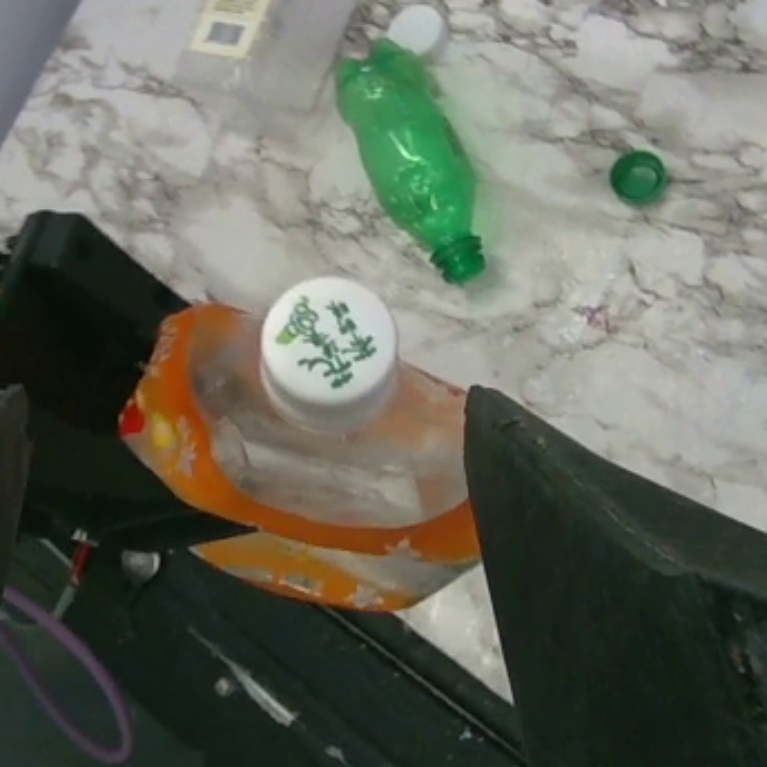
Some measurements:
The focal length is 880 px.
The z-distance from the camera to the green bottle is 20.5 inches.
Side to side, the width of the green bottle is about 2.3 inches.
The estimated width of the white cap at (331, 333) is 1.1 inches.
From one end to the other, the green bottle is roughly 6.2 inches.
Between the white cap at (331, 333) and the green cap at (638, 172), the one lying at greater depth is the green cap.
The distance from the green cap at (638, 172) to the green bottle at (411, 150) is 5.1 inches.
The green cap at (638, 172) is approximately 1.2 inches in width.
